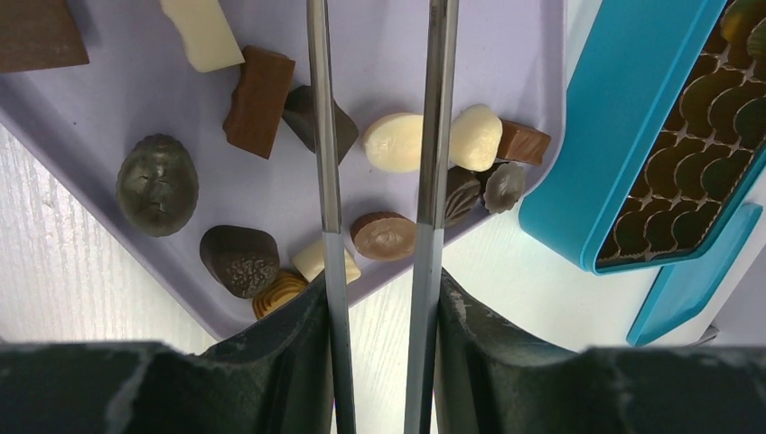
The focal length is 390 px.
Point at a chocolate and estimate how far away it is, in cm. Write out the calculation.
Location: (259, 97)
Opposite edges: (244, 149), (271, 51)
Apparent size = √((271 − 244)² + (149 − 51)²) = 102 px
True size ≈ 3.5 cm
Depth = focal length × true size / apparent size = 390 × 3.5 / 102 = 13.4 cm
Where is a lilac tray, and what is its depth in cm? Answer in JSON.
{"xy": [80, 110], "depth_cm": 12.6}
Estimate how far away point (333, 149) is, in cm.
10.2
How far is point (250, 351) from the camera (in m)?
0.068
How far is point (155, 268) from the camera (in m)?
0.150
